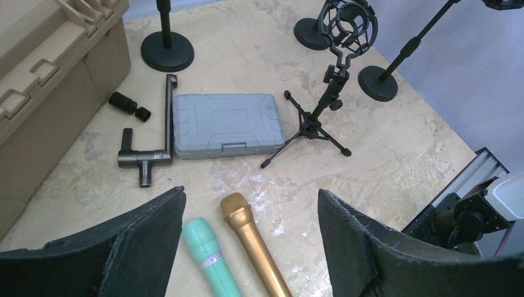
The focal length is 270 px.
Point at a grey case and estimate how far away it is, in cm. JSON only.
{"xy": [228, 126], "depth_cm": 47.7}
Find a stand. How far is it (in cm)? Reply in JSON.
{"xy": [166, 49], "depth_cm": 56.1}
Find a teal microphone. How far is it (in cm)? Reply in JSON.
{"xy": [201, 241], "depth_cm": 38.6}
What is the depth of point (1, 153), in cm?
30.0
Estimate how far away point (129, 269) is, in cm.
8.4
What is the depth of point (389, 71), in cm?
65.0
